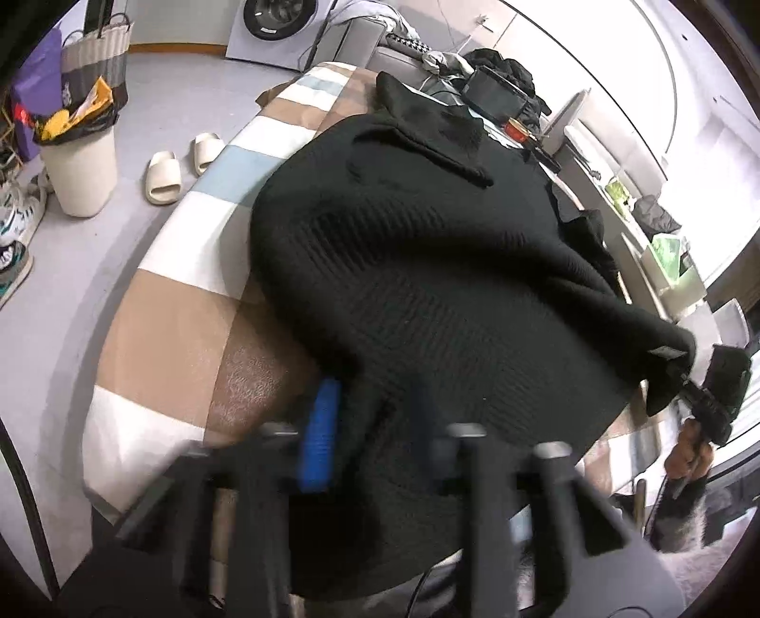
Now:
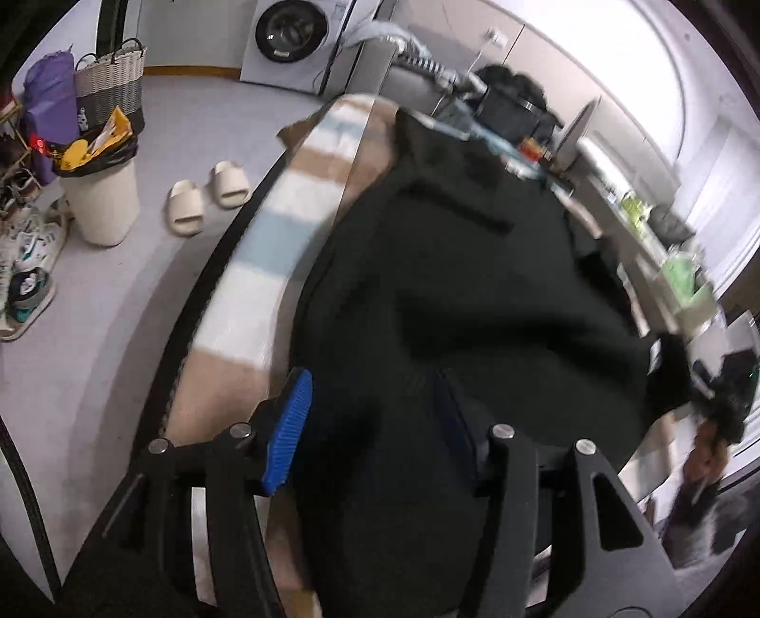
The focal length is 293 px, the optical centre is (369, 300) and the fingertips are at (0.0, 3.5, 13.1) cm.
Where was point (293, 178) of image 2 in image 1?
[264, 124]
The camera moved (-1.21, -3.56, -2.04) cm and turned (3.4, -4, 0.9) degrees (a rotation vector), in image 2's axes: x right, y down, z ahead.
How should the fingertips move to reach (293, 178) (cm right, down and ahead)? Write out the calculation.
Same point in image 1: (264, 124)
Lens distortion: too large to triangulate
Estimated depth ≈ 28.6 cm
Right of the camera ≈ -8.2 cm
Down from the camera ≈ -13.1 cm
Offset = (right, down, depth) − fingertips = (-8.2, -13.1, 28.6) − (0.0, 3.5, 13.1) = (-8.2, -16.6, 15.5) cm
If I closed now, would that point be between the fingertips? no
